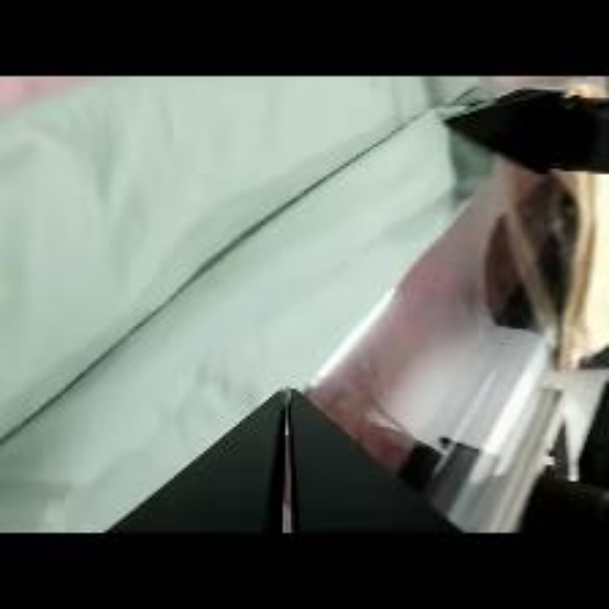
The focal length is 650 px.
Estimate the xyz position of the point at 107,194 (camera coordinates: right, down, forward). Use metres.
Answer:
(-0.077, -0.053, 0.285)

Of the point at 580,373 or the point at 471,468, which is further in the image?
the point at 580,373

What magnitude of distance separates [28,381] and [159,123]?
13.0 cm

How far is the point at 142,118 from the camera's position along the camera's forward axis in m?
0.295

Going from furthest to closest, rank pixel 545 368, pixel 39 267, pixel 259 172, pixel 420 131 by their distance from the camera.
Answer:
pixel 545 368
pixel 420 131
pixel 259 172
pixel 39 267

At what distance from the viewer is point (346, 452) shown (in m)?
0.130

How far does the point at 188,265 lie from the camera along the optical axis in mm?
328

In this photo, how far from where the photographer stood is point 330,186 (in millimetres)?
415

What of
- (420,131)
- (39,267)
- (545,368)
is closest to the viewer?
(39,267)

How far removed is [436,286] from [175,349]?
30.2cm

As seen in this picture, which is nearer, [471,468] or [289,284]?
[289,284]

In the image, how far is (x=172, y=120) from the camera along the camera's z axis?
309 millimetres

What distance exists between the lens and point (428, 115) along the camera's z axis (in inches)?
20.00

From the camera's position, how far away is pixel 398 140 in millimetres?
476

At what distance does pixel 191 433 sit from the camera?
0.335 metres

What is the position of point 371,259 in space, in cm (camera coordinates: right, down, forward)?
(6.2, -3.9, 46.4)

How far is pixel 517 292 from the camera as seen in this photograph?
2.393ft

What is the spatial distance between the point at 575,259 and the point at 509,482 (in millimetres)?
273

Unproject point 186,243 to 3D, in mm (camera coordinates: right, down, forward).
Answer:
(-48, -36, 324)

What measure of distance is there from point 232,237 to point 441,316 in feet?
0.928

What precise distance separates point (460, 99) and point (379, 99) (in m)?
0.138

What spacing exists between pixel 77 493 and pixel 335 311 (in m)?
0.212

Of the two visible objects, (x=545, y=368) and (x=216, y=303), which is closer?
(x=216, y=303)
